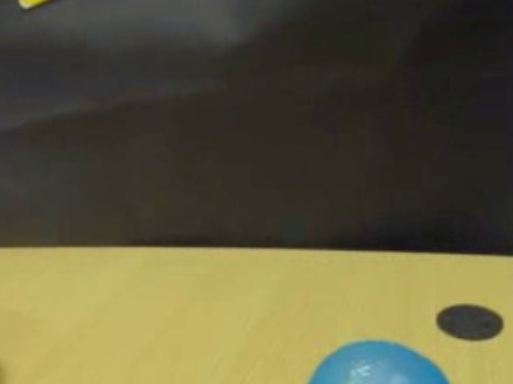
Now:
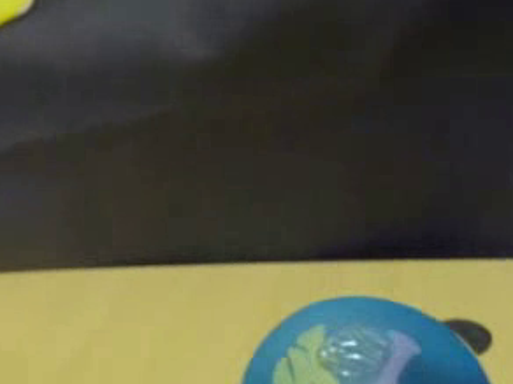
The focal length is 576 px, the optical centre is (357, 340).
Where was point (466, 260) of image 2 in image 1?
[485, 256]
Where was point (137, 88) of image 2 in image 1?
[169, 70]
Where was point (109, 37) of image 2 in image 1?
[144, 20]
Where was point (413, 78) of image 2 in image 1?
[435, 69]
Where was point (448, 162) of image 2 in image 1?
[467, 153]
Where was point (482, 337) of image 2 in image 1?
[498, 330]
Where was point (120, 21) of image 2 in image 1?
[156, 5]
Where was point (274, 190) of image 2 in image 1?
[295, 175]
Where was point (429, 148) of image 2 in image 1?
[448, 139]
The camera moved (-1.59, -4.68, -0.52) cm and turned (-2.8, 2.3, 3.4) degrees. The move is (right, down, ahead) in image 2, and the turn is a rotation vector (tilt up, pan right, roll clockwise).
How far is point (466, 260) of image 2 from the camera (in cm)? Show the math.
Match in image 1: (485, 256)
Lens distortion: too large to triangulate
Depth by eye ≈ 61.8 cm
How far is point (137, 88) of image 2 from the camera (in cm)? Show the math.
Match in image 1: (169, 70)
Lens distortion: too large to triangulate
Depth by eye ≈ 53.7 cm
